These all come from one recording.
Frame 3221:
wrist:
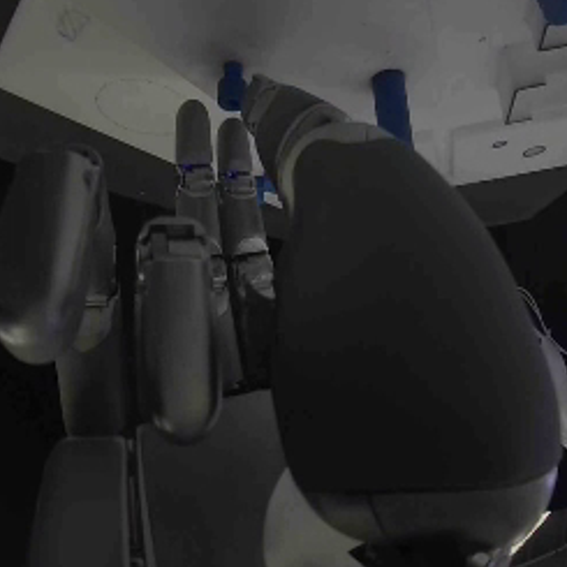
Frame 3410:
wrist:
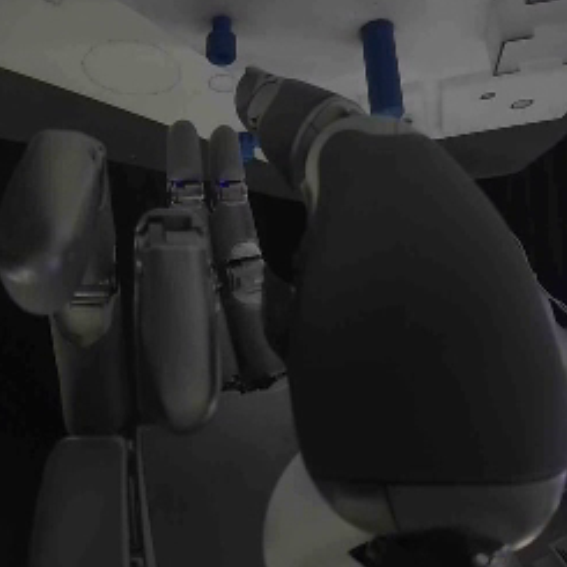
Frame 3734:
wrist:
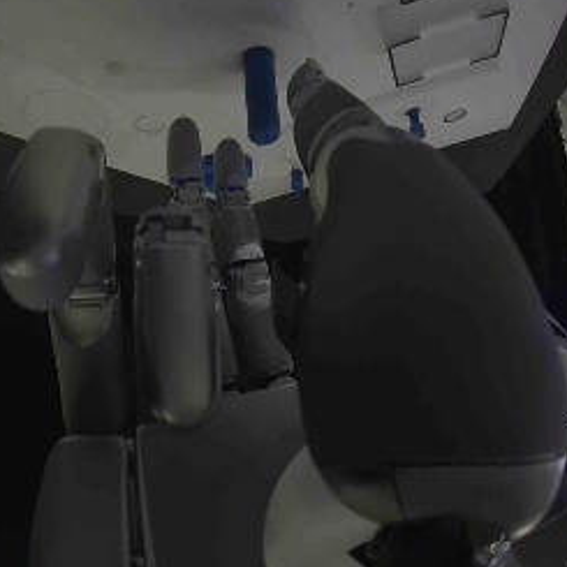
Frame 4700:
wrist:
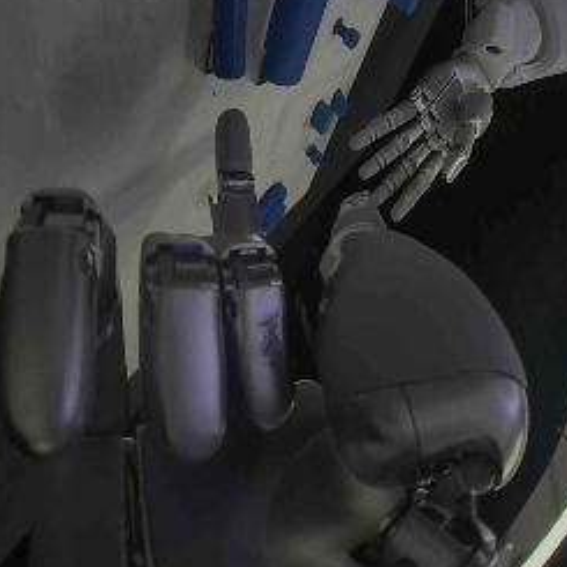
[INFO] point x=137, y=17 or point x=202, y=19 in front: point x=137, y=17
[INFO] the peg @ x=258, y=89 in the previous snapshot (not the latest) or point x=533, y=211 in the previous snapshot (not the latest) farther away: point x=533, y=211 in the previous snapshot (not the latest)
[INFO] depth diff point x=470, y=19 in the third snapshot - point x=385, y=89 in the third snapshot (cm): -8.8
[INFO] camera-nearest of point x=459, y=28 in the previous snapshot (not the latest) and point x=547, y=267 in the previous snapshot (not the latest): point x=459, y=28 in the previous snapshot (not the latest)
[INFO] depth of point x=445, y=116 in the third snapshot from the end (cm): 25.6
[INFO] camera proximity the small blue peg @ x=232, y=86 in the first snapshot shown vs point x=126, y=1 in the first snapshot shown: point x=126, y=1 in the first snapshot shown
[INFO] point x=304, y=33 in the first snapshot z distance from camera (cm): 10.1
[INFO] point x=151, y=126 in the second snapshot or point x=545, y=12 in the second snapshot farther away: point x=151, y=126 in the second snapshot
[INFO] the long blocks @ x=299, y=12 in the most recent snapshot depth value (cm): 12.9
